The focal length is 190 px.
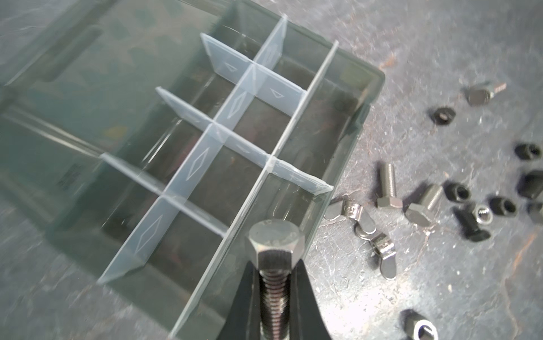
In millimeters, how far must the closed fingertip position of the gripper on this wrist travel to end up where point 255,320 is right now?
37

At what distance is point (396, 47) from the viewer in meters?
0.285

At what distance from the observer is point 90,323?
181 mm

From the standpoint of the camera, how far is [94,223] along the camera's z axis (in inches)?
7.46

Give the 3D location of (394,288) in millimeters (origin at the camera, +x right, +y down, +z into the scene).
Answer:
(128, 125, 203)

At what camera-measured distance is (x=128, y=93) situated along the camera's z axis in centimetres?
24.0

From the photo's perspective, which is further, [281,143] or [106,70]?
[106,70]

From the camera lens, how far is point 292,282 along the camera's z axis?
72 millimetres

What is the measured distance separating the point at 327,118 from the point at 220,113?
0.138 metres

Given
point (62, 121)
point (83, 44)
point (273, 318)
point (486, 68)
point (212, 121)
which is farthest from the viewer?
point (486, 68)

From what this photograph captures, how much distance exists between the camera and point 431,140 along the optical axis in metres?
0.251

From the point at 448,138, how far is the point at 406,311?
20.8 centimetres

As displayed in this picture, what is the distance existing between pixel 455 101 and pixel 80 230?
46.8 centimetres

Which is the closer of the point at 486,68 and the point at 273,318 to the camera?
the point at 273,318

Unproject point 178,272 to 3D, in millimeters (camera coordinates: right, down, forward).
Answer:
(-99, 104, 193)

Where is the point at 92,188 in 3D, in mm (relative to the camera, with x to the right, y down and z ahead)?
(-164, 21, 169)

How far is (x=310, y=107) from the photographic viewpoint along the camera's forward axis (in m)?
0.248

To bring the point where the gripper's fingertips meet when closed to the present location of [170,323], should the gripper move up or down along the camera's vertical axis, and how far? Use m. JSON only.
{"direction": "down", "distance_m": 0.062}

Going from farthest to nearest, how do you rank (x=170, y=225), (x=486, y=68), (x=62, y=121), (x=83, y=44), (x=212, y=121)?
(x=486, y=68) > (x=83, y=44) > (x=62, y=121) > (x=170, y=225) > (x=212, y=121)

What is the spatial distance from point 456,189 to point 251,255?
26.5 centimetres

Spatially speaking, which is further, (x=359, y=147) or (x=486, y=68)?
(x=486, y=68)

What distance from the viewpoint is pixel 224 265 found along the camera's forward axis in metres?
0.198

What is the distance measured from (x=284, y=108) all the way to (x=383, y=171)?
0.138m

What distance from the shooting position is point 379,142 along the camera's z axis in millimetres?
245

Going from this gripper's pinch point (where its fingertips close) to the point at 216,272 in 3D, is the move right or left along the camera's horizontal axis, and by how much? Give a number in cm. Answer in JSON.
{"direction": "left", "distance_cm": 6.0}

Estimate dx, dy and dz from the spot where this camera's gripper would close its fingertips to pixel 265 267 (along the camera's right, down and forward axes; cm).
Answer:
(-0.3, -1.3, -2.0)

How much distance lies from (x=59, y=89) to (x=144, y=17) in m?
0.140
